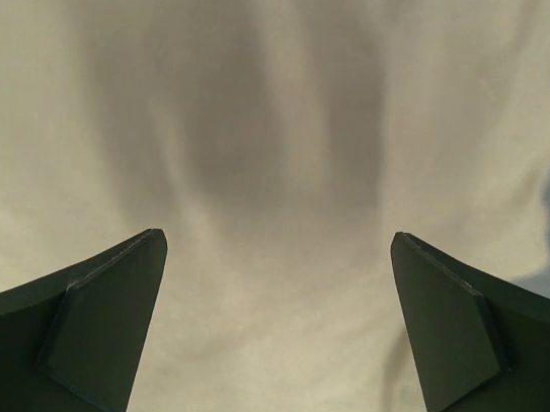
Who's farther from the camera here, the surface at x=92, y=297 or the surface at x=420, y=223?
=> The surface at x=420, y=223
How far is it from the surface at x=250, y=1 over to the surface at x=420, y=223?
=> Approximately 5.1 inches
distance from the surface at x=92, y=297 to the surface at x=251, y=126?
=> Approximately 4.3 inches
is the surface at x=380, y=76 closer than 10 inches to the camera
=> Yes
Range to the surface at x=251, y=126?
=> Approximately 7.2 inches
At what distance from the camera does the surface at x=250, y=1 appear?
=> Approximately 6.4 inches
Of the two, the surface at x=477, y=235 and the surface at x=194, y=35, which one is farther back?
=> The surface at x=477, y=235
